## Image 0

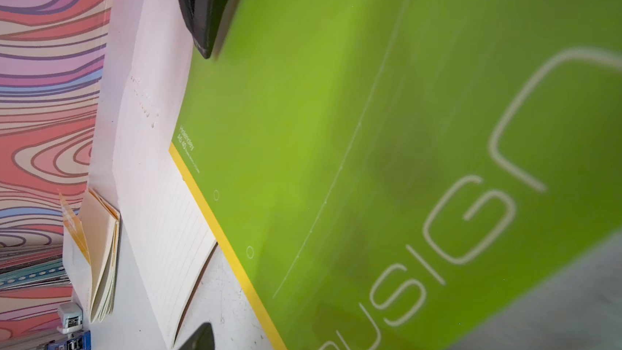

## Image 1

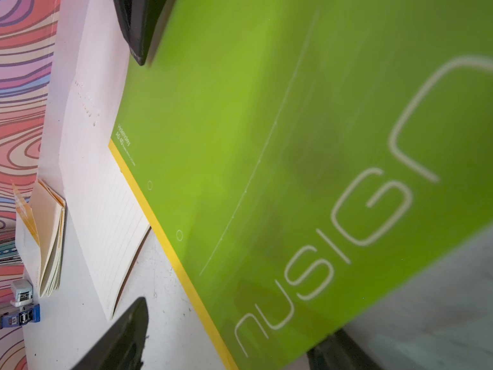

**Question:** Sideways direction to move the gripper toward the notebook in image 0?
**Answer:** Left

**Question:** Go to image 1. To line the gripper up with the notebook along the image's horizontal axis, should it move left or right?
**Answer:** Left

